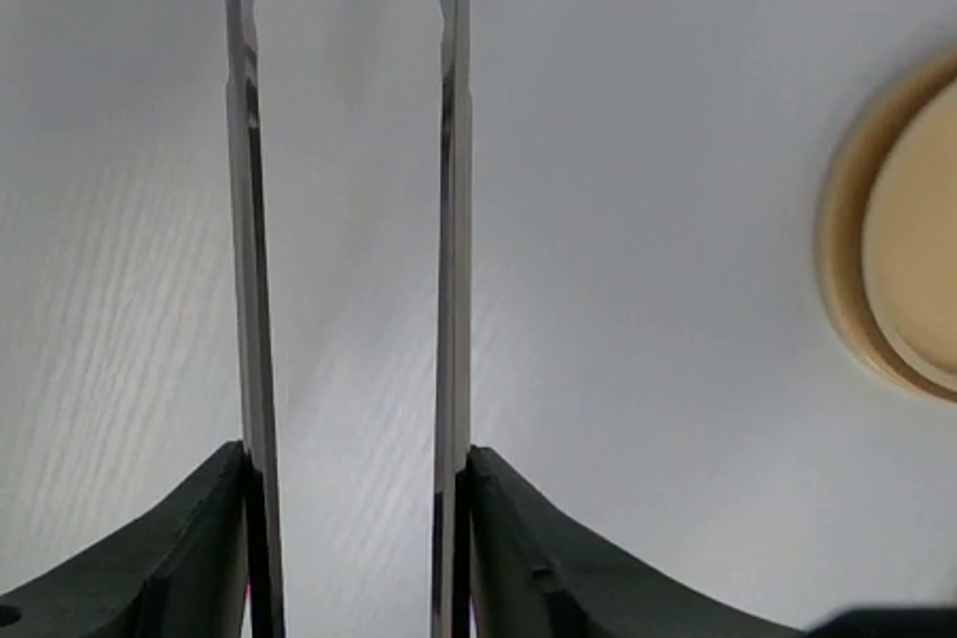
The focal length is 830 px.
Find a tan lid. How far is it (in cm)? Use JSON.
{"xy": [932, 229], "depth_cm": 24.8}
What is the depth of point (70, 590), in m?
0.08
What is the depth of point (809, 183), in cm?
25.3
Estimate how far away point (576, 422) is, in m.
0.27
